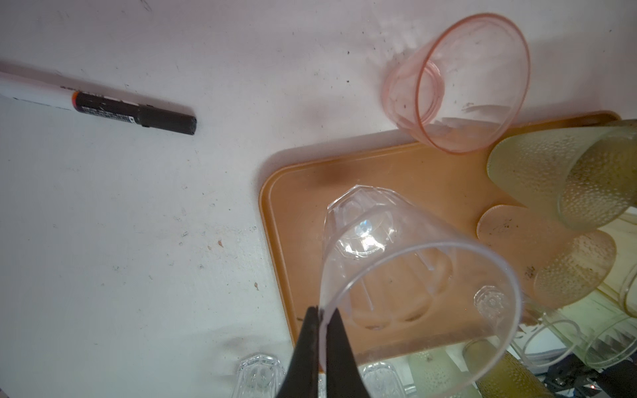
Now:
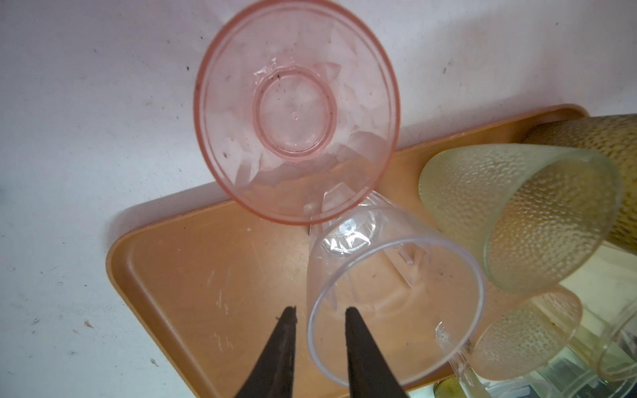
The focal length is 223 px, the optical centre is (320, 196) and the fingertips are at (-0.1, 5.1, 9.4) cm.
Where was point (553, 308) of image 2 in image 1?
[590, 258]
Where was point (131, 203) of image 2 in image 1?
[282, 148]
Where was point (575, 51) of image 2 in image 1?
[614, 72]
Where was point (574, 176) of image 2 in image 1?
[618, 152]
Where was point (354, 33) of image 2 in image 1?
[511, 43]
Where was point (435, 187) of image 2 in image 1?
[511, 156]
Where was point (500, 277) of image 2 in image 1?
[566, 219]
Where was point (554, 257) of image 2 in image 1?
[598, 211]
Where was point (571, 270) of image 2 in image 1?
[612, 218]
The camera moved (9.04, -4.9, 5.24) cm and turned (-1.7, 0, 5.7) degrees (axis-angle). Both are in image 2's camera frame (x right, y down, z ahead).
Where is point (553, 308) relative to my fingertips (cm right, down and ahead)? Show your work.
Match in image 1: (590, 258)
Lens distortion: small
Corrected for the turn = (590, 258) rotated by (1.7, 0, -5.7) degrees = (593, 224)
Parallax in y = 224 − 308 = -84 px
Pixels from centre = 224 − 196 = 28 px
Depth = (focal length × move down − pixels from centre × move ahead) ÷ parallax = (223 × (-4.9) − 28 × 5.24) ÷ (-84) = (-1092.7 − 146.72) ÷ (-84) = -1239.42 ÷ (-84) = 14.8 cm
Right of the camera ≈ 15.5 cm
Down from the camera ≈ 7.0 cm
From the fingertips = (right, down, depth) − fingertips = (15.5, 7.0, 14.8) − (-0.1, 5.1, 9.4) = (15.6, 1.9, 5.4) cm
Is that point where the fingertips would close? no
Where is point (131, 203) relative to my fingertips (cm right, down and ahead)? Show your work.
Match in image 1: (282, 148)
Lens distortion: small
Corrected for the turn = (282, 148) rotated by (1.7, 0, -5.7) degrees = (277, 145)
Parallax in x = 277 − 131 = 146 px
Pixels from centre = 277 − 320 = -43 px
Depth = (focal length × move right − pixels from centre × move ahead) ÷ parallax = (223 × 9.04 − (-43) × 5.24) ÷ 146 = (2015.92 − (-225.32)) ÷ 146 = 2241.24 ÷ 146 = 15.4 cm
Right of the camera = (x − centre x) × depth ÷ focal length = (131 − 320) × 15.4 ÷ 223 = -13.1 cm
Down from the camera = (y − centre y) × depth ÷ focal length = (203 − 196) × 15.4 ÷ 223 = 0.5 cm
From the fingertips = (right, down, depth) − fingertips = (-13.1, 0.5, 15.4) − (-0.1, 5.1, 9.4) = (-13.0, -4.6, 6.0) cm
Is that point where the fingertips would close? no
